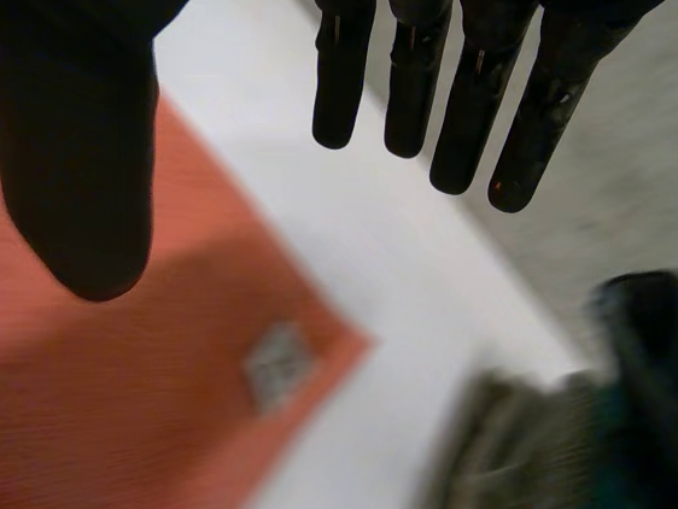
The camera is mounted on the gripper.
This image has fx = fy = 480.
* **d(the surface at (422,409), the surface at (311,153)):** 231 mm
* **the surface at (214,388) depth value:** 224 mm
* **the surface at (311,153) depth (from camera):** 418 mm
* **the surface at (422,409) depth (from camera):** 318 mm
